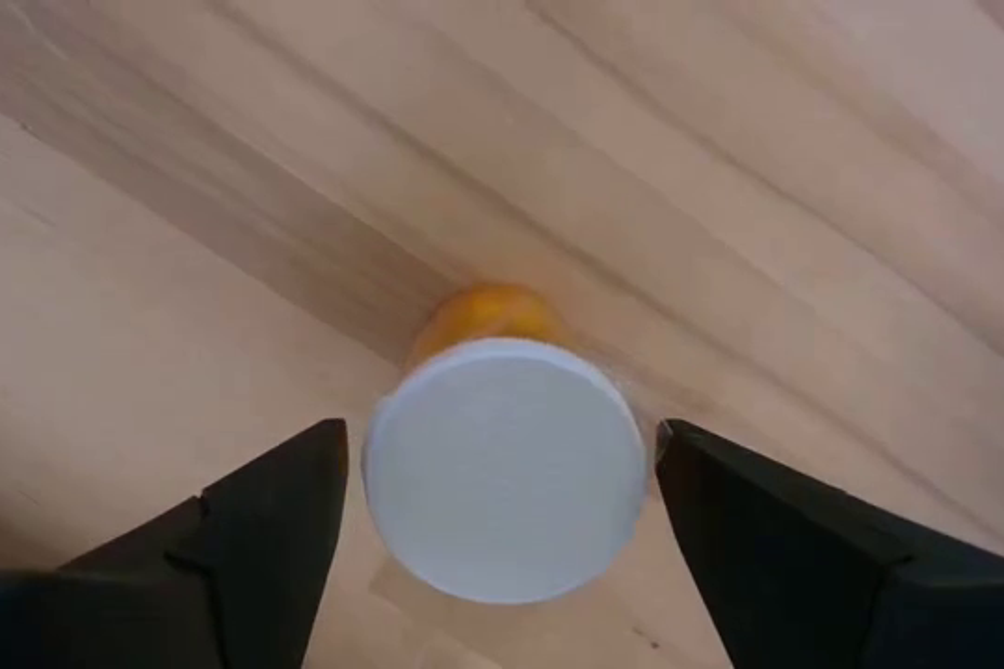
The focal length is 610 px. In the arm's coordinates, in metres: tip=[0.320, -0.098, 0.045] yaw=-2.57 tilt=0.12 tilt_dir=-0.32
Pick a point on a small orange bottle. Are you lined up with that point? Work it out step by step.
Small orange bottle: at (499, 452)
Going straight down, the gripper lands at: (512, 440)
Gap right in the image ≈ -0.002 m
Gap up in the image ≈ 0.004 m
Image right, in the arm's axes = (cos(yaw), sin(yaw)) = (cos(-2.57), sin(-2.57)) = (-0.841, -0.541)
Image up, in the arm's axes = (-sin(yaw), cos(yaw)) = (0.541, -0.841)
Move = gap right × image right + gap up × image up = -0.002 × (-0.841, -0.541) + 0.004 × (0.541, -0.841) = (0.004, -0.002) m
New position = tip + move = (0.320, -0.098) + (0.004, -0.002) = (0.324, -0.100) m
Length of the move = √(0.004² + (-0.002)²) = 0.004 m
Lined up (within 0.02 m)? 0.004 < 0.02, so yes
